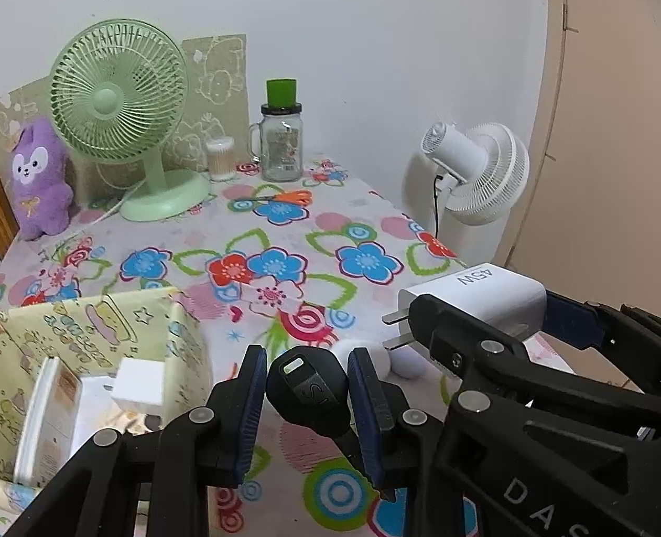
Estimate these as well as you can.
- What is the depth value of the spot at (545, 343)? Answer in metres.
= 0.305
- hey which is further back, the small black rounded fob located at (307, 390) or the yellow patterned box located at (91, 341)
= yellow patterned box
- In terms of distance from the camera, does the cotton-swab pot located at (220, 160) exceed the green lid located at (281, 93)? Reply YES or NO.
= YES
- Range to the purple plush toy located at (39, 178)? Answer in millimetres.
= 370
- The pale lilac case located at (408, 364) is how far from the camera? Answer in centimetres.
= 27.2
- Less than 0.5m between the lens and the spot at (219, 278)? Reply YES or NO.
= YES
